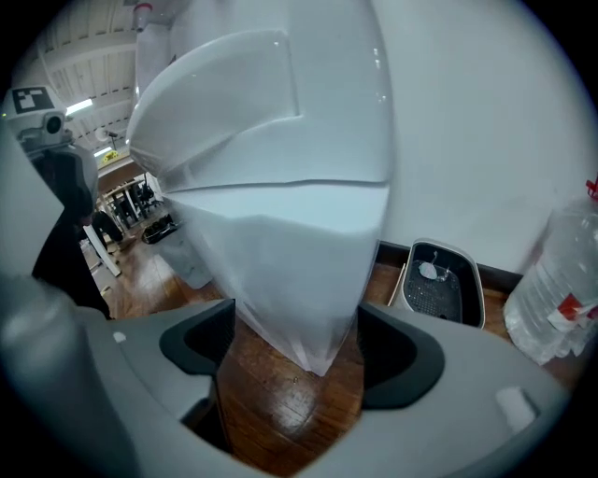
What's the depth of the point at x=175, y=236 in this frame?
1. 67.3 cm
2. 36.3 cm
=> 2. 36.3 cm
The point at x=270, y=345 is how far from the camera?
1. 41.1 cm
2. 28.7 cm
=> 2. 28.7 cm
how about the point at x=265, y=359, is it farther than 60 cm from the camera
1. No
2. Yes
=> 1. No
